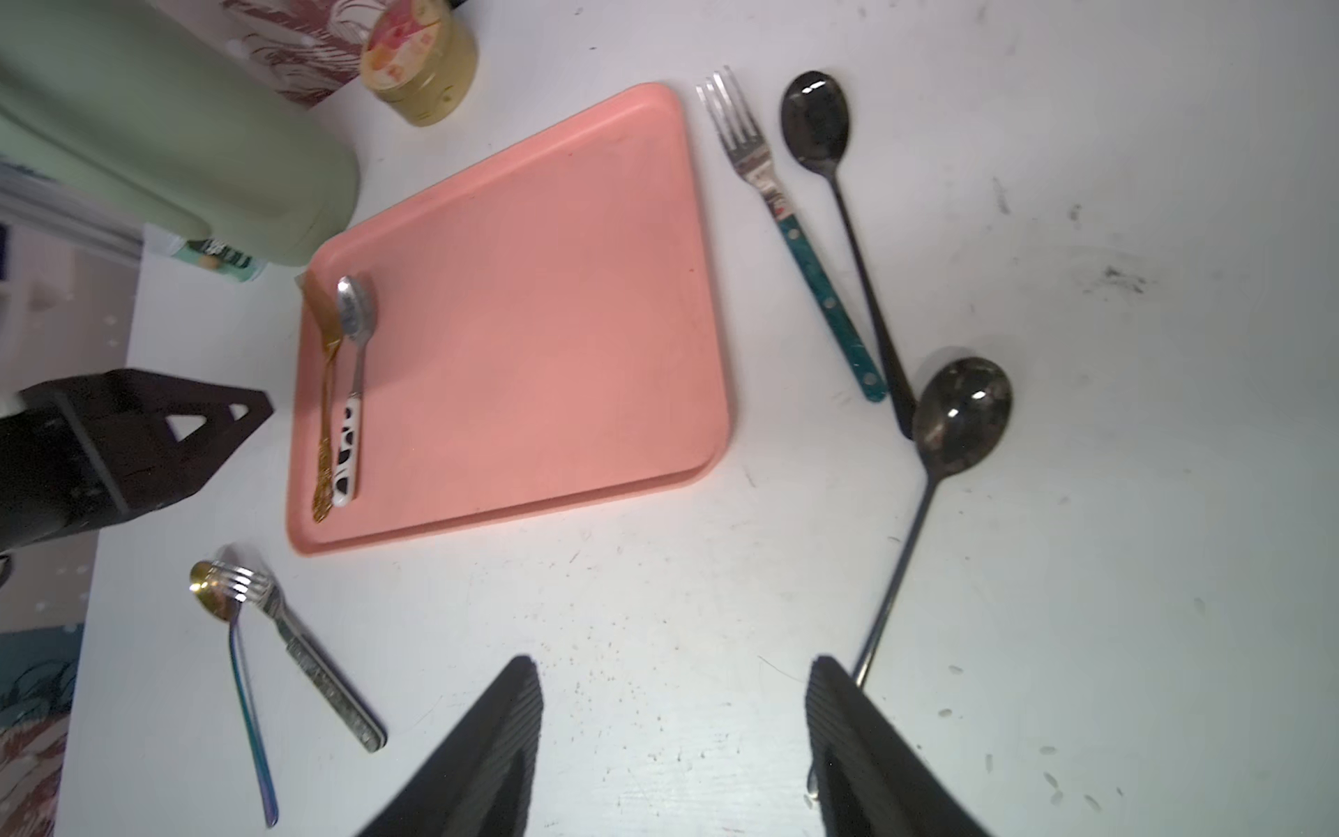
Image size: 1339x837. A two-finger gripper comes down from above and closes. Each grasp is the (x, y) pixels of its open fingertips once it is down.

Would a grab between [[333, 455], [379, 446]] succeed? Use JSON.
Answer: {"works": true}

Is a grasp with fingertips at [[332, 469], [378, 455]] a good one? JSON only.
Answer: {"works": true}

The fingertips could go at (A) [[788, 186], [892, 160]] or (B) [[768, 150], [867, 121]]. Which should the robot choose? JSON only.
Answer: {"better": "B", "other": "slips"}

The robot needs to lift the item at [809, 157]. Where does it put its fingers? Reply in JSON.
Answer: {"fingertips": [[766, 145], [868, 121]]}

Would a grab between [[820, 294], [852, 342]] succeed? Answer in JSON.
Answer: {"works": false, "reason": "too_narrow"}

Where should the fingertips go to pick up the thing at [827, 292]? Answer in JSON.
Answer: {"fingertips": [[793, 306], [849, 276]]}

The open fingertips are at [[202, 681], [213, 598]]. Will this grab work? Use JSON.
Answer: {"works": false, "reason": "finger_hits_object"}

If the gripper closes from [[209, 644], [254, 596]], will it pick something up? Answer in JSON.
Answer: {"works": false, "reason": "misses"}

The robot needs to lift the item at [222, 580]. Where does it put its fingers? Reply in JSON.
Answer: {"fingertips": [[218, 626], [228, 546]]}

